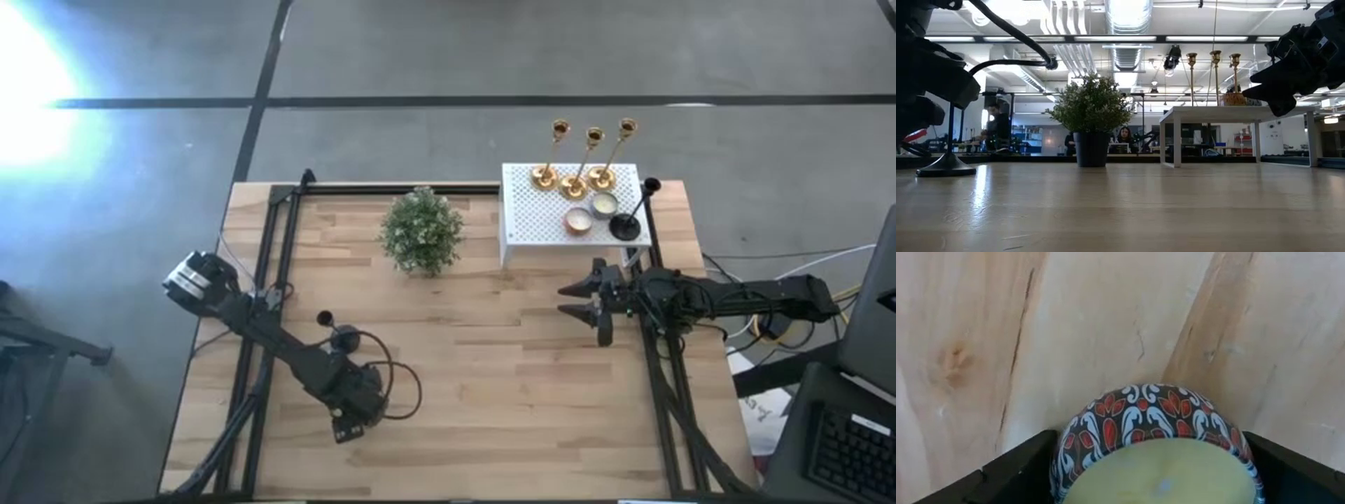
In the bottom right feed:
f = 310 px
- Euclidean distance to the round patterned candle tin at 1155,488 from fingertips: 2.0 cm
